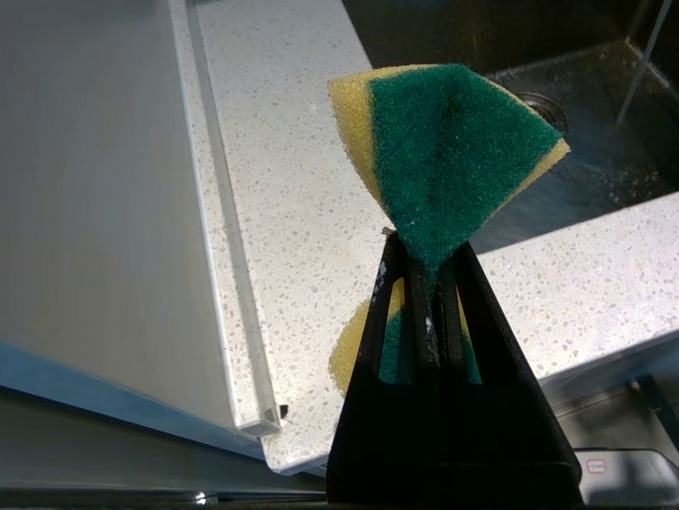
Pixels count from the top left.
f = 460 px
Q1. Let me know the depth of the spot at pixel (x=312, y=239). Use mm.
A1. Around 364mm

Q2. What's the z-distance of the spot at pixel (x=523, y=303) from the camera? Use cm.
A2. Around 31.3cm

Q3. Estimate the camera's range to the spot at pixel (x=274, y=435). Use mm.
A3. Around 299mm

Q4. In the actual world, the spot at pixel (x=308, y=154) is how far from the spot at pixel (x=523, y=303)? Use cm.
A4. Around 21.8cm

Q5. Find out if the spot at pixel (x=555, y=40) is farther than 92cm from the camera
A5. No

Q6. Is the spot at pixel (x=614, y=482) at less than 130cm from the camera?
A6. Yes

